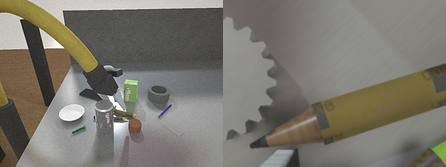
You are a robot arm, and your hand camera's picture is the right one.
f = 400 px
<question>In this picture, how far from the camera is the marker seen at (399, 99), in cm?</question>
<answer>approx. 16.3 centimeters</answer>
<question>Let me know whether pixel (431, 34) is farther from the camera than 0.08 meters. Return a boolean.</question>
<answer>true</answer>
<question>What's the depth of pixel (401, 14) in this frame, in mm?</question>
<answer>approx. 185 millimeters</answer>
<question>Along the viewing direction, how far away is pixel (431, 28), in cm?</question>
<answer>approx. 18.6 centimeters</answer>
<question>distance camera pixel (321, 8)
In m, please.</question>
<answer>approx. 0.183 meters</answer>
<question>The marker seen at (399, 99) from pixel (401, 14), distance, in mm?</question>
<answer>approx. 44 millimeters</answer>
